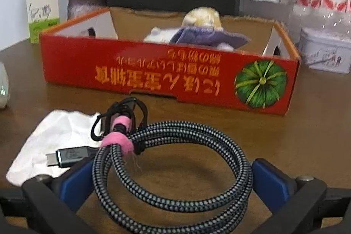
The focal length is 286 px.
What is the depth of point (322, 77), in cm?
44.5
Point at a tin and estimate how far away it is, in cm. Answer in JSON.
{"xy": [327, 50], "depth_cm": 46.4}
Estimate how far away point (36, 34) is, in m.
0.547
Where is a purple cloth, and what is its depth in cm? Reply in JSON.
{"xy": [205, 37], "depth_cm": 33.6}
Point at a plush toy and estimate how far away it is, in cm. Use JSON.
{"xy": [203, 18], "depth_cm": 37.4}
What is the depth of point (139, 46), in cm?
31.4
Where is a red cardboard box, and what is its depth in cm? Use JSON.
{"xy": [170, 75], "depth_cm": 32.3}
